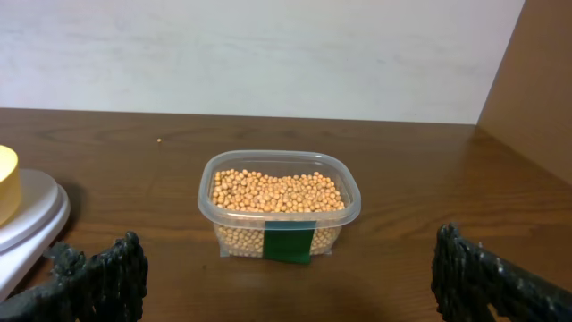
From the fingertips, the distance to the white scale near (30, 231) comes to 0.292 m.
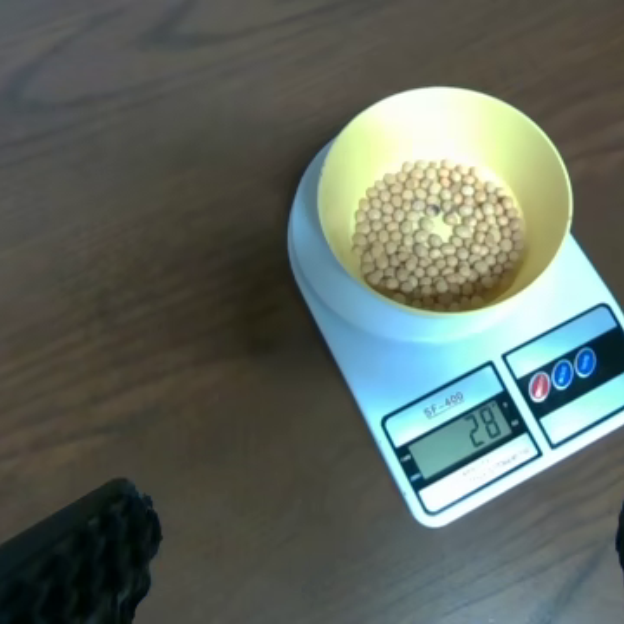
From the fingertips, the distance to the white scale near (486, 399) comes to 0.208 m.
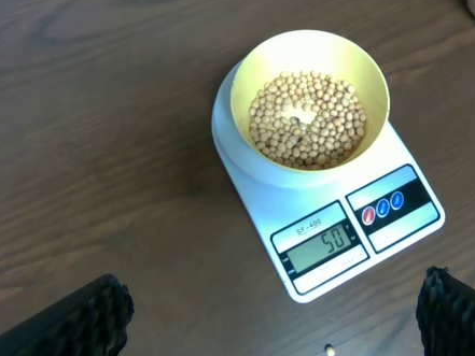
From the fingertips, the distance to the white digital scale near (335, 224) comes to 0.207 m.
